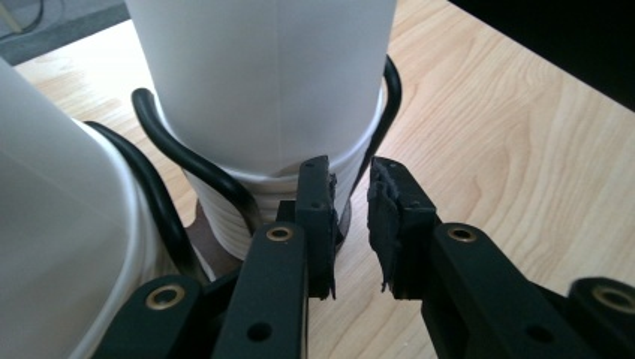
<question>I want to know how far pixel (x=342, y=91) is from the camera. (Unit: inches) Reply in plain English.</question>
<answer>The camera is 3.7 inches from pixel (x=342, y=91).</answer>
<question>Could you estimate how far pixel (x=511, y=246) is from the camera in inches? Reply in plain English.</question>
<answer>9.5 inches.</answer>
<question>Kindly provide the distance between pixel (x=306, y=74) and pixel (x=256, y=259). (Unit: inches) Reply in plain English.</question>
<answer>The distance is about 1.9 inches.</answer>
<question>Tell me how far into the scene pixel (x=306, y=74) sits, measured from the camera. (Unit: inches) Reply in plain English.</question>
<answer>3.3 inches, roughly.</answer>
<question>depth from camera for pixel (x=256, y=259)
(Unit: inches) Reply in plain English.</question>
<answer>Roughly 2.5 inches from the viewpoint.</answer>
